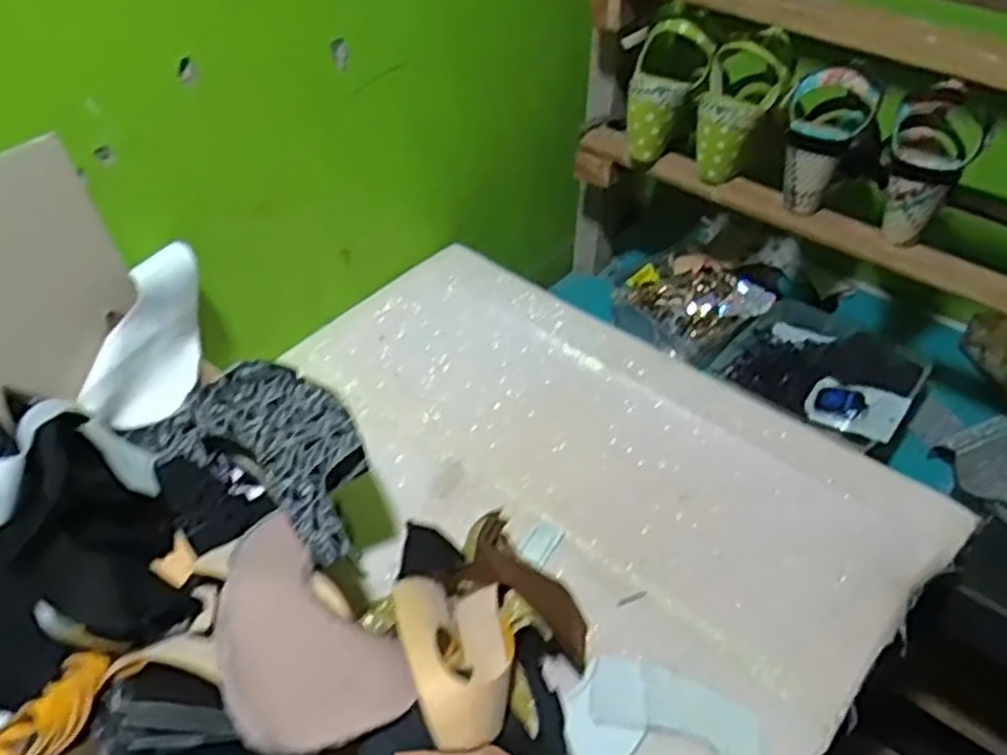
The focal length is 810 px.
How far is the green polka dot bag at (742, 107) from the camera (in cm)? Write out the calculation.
Opposite edges: (775, 29), (700, 180)
Physical size ≈ 17.5 cm
Size in pixels = √((775 − 700)² + (180 − 29)²) = 169 px
Distance = focal length × physical size / size in pixels = 810 × 17.5 / 169 = 83.9 cm
